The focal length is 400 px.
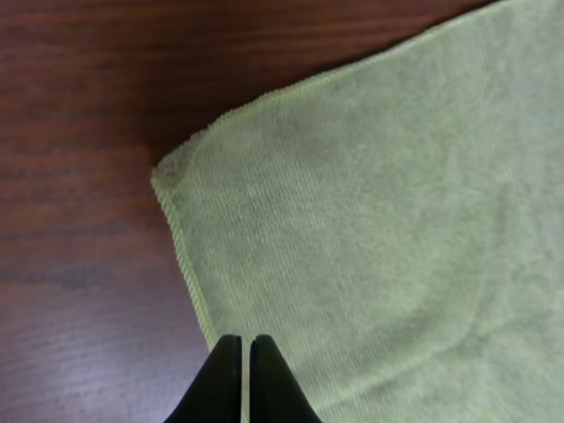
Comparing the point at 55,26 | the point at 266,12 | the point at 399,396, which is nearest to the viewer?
the point at 55,26

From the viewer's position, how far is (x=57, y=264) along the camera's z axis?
0.158 m

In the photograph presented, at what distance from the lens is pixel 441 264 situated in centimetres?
20.7

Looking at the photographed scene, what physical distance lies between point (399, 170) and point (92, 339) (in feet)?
0.524

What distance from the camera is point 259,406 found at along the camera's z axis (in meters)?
0.065

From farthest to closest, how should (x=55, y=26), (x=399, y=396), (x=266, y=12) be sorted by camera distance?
(x=399, y=396) → (x=266, y=12) → (x=55, y=26)

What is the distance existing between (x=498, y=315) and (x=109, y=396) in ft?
0.645

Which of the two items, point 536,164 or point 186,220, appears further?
point 536,164

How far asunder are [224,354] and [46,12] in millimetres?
153

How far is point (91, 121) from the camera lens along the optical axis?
158mm

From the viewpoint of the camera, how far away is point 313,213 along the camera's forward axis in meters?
0.187

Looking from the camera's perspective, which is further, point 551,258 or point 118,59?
point 551,258

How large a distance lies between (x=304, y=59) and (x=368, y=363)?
0.148 meters

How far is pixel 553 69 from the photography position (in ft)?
0.709

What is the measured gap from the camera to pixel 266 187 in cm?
18.0

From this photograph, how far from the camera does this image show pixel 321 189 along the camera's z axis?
7.38 inches

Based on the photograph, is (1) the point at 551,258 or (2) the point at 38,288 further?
(1) the point at 551,258

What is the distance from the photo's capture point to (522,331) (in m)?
0.224

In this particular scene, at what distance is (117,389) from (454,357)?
16.7cm

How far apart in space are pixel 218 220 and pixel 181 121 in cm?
4.6

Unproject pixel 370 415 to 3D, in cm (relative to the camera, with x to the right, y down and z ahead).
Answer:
(4.4, 10.2, 20.3)

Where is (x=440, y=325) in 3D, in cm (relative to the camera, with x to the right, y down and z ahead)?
(8.0, 5.8, 21.0)

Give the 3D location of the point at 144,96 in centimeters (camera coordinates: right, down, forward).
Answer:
(-5.8, -4.8, 16.3)
